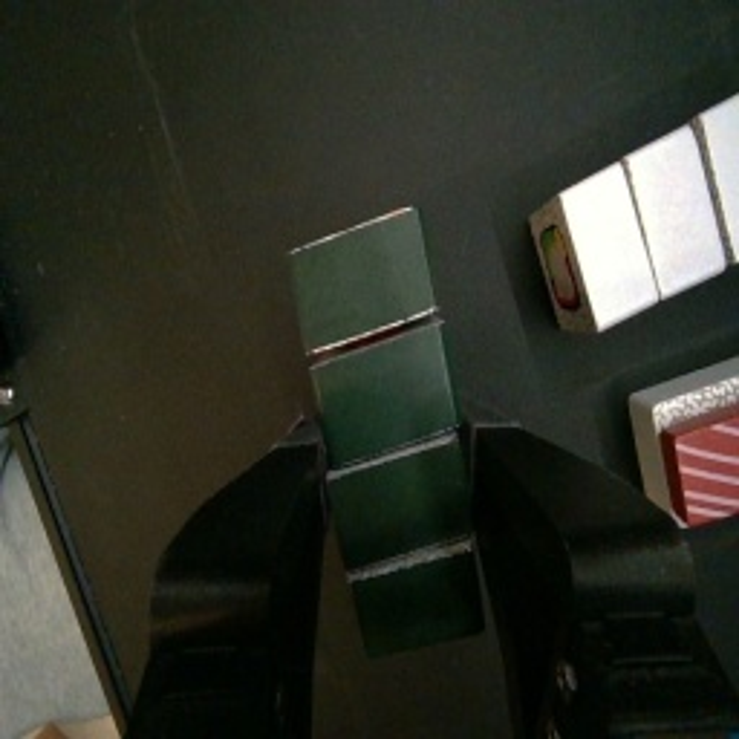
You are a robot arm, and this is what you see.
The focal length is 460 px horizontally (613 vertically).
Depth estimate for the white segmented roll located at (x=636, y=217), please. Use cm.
It's roughly 15.5cm from the lens.
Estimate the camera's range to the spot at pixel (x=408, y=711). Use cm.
21.1cm.
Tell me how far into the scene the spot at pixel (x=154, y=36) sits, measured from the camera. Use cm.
Somewhere near 20.3cm.
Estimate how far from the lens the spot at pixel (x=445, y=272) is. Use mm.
198mm or so.
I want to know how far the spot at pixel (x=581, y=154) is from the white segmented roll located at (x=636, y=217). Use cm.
4.6cm
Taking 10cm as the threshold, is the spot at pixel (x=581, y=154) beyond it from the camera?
yes
